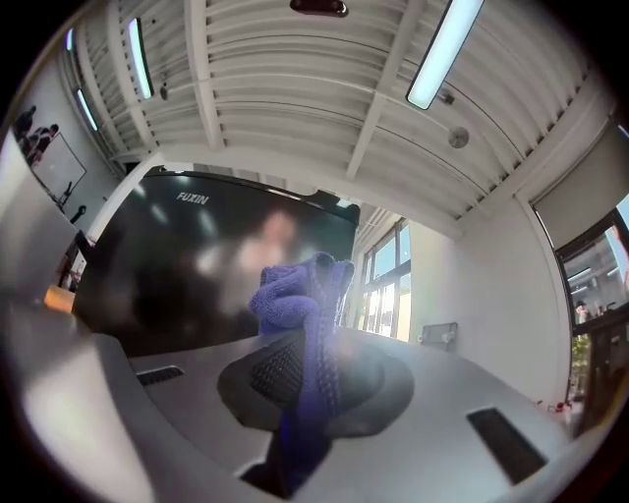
**What is the depth value of the spot at pixel 407,152? Use a full sentence.**
Seen from the camera, the spot at pixel 407,152 lies at a depth of 1375 mm.

**How far away does the black fridge seen at 197,264 sit from the point where this was shot? Use a full sentence.**
The estimated depth of the black fridge seen at 197,264 from the camera is 117 mm.

**Could you estimate how far the blue cloth seen at 300,324 is from the camera? Use a full sentence.**
Relative to the camera, the blue cloth seen at 300,324 sits at a depth of 93 mm.

**Compute the depth of the spot at pixel 210,203 in camera coordinates. Use a full sentence.**
Seen from the camera, the spot at pixel 210,203 lies at a depth of 144 mm.

